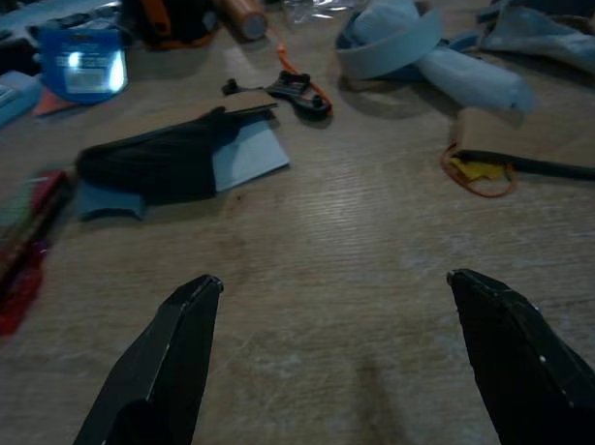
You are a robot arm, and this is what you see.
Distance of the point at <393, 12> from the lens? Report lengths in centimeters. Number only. 28.5
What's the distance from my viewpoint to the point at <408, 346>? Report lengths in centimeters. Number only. 17.3
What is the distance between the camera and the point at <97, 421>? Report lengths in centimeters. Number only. 6.0
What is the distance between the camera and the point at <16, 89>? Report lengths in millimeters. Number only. 384
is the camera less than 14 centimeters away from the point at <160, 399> Yes
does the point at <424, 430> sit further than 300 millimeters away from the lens No
